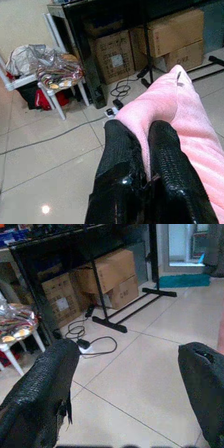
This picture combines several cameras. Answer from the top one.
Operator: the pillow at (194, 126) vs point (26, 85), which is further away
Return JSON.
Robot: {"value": "point (26, 85)"}
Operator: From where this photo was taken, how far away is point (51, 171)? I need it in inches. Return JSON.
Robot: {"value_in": 41.3}
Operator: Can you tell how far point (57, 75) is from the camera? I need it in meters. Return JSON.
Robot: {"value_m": 1.229}
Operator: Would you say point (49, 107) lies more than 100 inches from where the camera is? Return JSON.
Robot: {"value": false}
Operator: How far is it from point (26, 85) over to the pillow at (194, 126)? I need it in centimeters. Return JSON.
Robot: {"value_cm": 158.8}
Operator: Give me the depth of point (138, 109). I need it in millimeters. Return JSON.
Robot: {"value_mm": 91}
